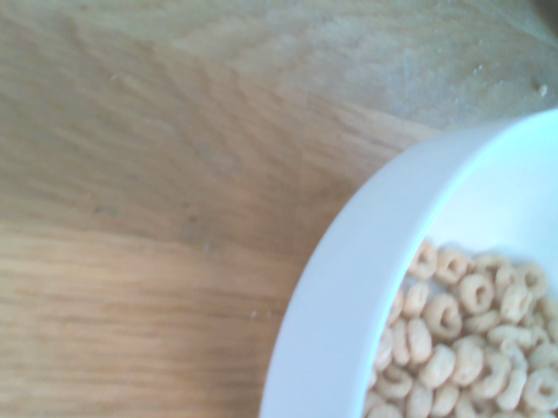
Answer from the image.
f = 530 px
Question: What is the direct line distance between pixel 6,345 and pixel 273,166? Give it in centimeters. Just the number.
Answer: 8.4

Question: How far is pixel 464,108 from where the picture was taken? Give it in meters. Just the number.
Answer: 0.198

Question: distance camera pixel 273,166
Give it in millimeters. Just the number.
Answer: 160

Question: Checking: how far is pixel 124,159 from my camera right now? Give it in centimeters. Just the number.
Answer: 14.2

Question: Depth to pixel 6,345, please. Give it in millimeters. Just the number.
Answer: 128

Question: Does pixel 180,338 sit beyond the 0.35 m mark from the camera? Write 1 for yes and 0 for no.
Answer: 0

